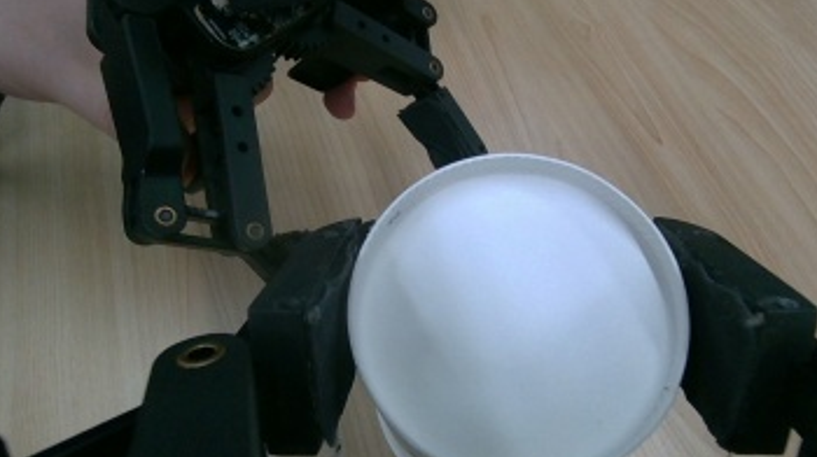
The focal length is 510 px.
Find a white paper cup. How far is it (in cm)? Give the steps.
Position in the image: (519, 329)
Edges: (367, 384), (673, 261)
Apparent span = sqrt((673 - 367)^2 + (384 - 261)^2) = 330 px
Actual span ≈ 5.3 cm
Depth = focal length * actual span / apparent span = 510 * 5.3 / 330 = 8.2 cm
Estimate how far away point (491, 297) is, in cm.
8.3
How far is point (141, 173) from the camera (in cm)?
12.5
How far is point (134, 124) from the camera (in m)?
0.126
